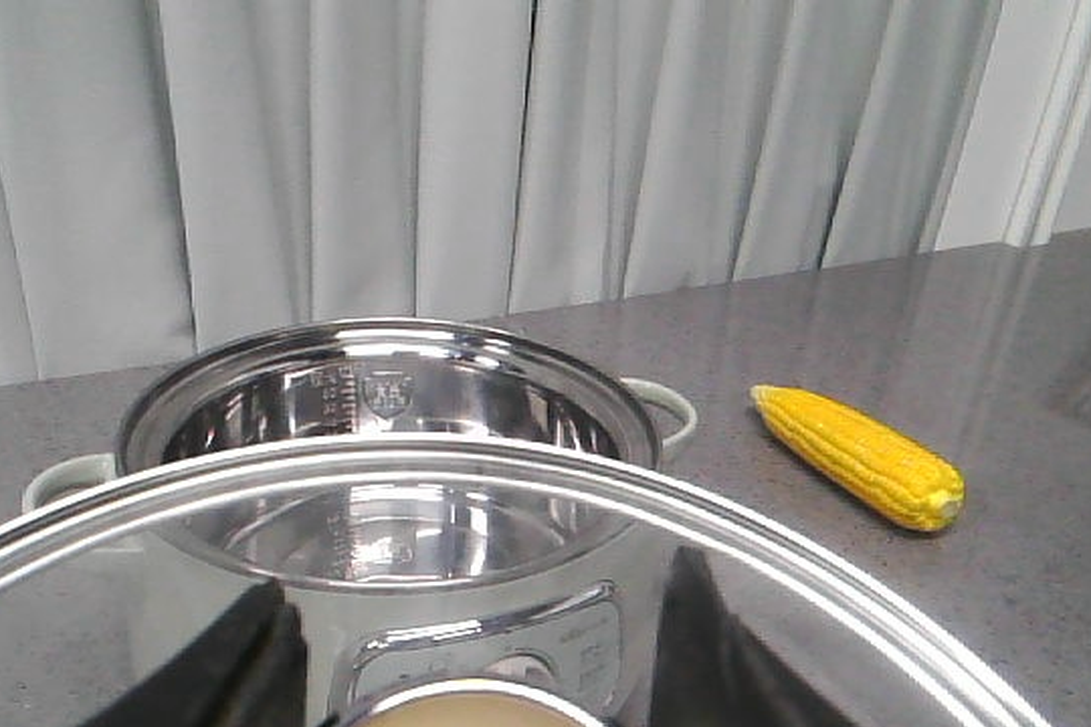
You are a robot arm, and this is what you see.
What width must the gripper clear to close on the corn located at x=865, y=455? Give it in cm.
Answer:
Something like 4.9 cm.
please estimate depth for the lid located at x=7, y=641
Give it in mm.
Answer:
About 501 mm from the camera.
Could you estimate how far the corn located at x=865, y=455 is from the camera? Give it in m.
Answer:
I'd estimate 0.640 m.
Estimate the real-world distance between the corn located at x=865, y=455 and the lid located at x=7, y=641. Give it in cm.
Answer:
Somewhere around 51.0 cm.
